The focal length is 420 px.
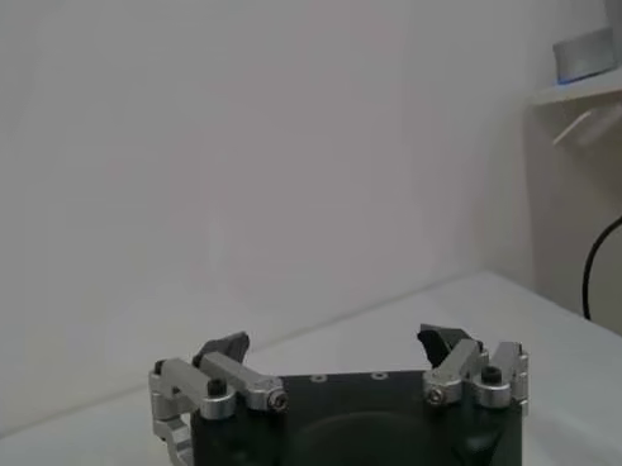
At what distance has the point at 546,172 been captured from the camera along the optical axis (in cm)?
53.1

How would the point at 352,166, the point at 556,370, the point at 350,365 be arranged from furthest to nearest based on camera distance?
the point at 352,166 > the point at 350,365 > the point at 556,370

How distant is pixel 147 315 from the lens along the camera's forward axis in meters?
0.542

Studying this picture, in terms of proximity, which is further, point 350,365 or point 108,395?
point 108,395

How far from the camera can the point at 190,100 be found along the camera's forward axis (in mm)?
486

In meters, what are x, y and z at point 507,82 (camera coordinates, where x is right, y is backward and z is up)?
(0.237, -0.504, 0.181)

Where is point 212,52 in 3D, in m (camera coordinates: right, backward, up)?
(-0.112, -0.475, 0.204)

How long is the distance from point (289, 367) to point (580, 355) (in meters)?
0.296

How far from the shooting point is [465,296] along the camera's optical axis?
20.04 inches

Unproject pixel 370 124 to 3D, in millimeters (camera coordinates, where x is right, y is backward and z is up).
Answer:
(72, -505, 130)

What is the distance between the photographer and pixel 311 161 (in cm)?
51.1

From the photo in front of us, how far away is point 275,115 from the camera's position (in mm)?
496

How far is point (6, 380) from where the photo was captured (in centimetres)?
54.4

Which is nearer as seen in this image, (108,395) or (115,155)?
(115,155)

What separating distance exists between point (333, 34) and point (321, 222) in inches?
8.61

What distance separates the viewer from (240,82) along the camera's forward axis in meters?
0.484

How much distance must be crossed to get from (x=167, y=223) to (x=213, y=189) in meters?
0.072

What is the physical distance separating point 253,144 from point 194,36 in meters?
0.135

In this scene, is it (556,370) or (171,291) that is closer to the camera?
(556,370)

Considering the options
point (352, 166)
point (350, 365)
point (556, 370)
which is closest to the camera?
point (556, 370)

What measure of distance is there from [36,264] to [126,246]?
0.381 ft

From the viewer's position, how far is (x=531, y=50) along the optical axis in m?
0.496

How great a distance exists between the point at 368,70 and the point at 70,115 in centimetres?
34.9
